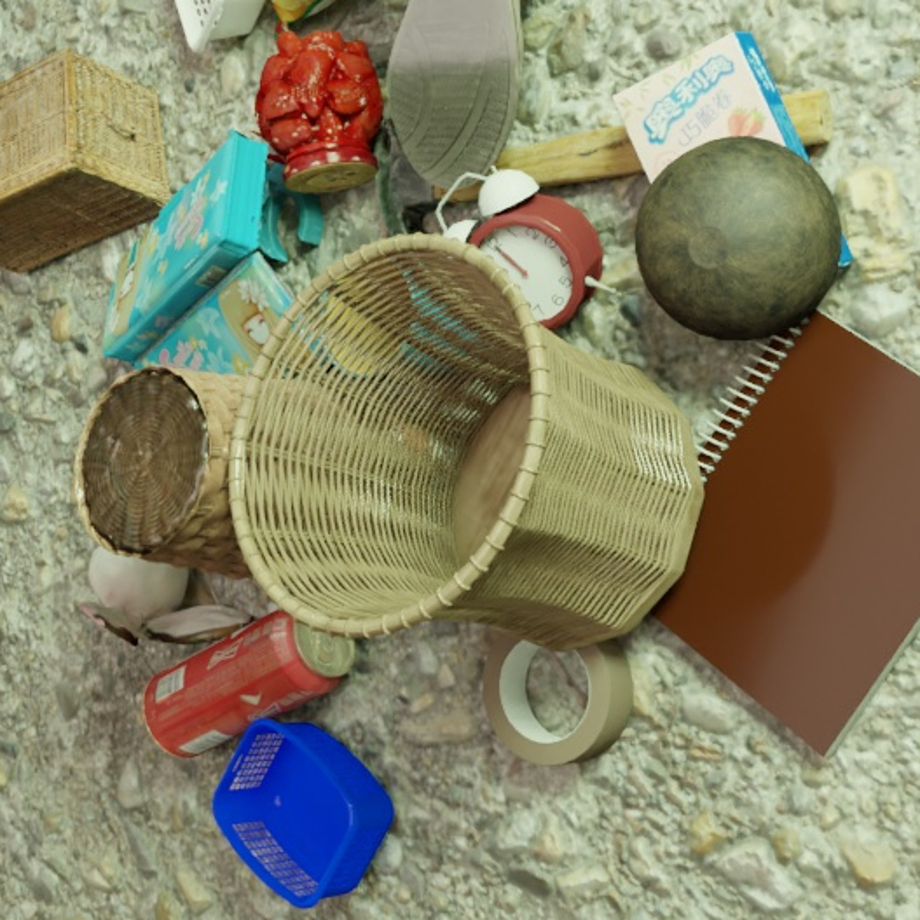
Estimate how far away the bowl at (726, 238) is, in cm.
92.5
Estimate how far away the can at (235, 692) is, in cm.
113.6
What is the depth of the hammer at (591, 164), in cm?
105.7
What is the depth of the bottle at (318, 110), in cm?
117.4
